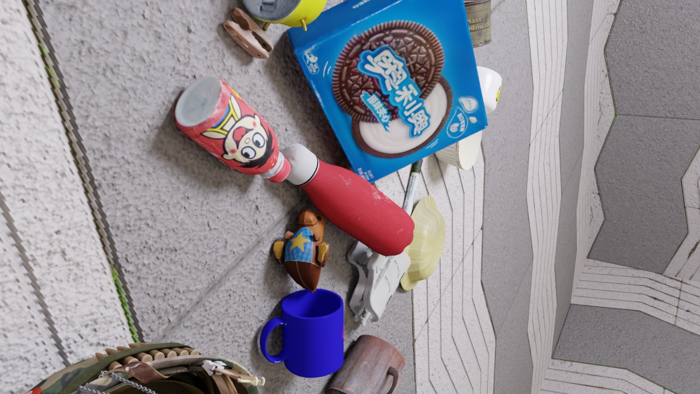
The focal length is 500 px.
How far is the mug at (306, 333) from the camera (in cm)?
64.2
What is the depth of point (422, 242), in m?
0.927
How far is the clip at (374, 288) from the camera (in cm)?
79.7
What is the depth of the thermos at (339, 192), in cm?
65.7
